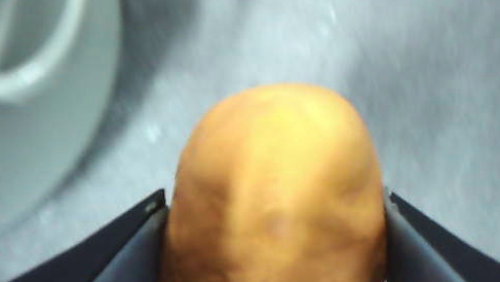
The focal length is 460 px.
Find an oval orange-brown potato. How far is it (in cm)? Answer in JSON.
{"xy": [275, 234], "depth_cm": 9.1}
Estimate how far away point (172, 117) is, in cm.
28.6
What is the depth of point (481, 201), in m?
0.256
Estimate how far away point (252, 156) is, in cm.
9.7
